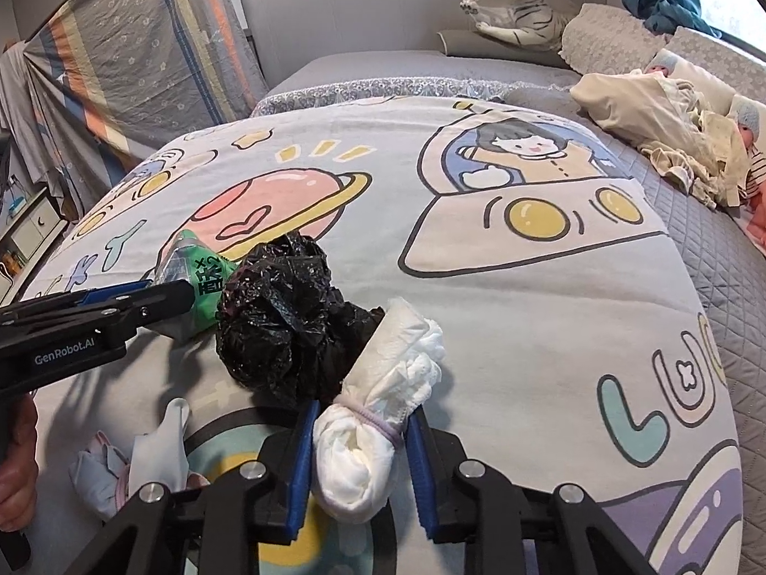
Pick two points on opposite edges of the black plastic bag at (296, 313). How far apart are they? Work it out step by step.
Real size ≈ 5.8 cm
Endpoints: (252, 390), (326, 262)
Size in pixels = √((326 − 252)² + (390 − 262)²) = 148 px
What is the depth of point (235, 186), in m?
0.291
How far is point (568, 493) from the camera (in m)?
0.063
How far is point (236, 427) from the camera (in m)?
0.144
